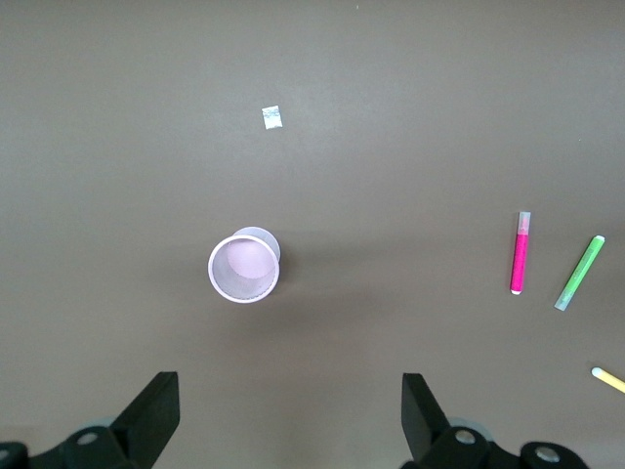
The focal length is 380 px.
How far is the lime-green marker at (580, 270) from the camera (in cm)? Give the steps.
Actual size ~ 13.0 cm
Edges: (559, 308), (601, 235)
Apparent size = sqrt((601 - 559)**2 + (308 - 235)**2) = 84 px
Distance = focal length * actual size / apparent size = 380 * 13.0 / 84 = 58.8 cm
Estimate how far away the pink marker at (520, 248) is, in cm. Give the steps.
Actual size ~ 13.1 cm
Edges: (515, 294), (525, 212)
Apparent size = sqrt((525 - 515)**2 + (294 - 212)**2) = 83 px
Distance = focal length * actual size / apparent size = 380 * 13.1 / 83 = 60.0 cm
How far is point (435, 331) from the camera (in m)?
0.616
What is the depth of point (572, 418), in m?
0.654
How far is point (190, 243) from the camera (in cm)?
57.6
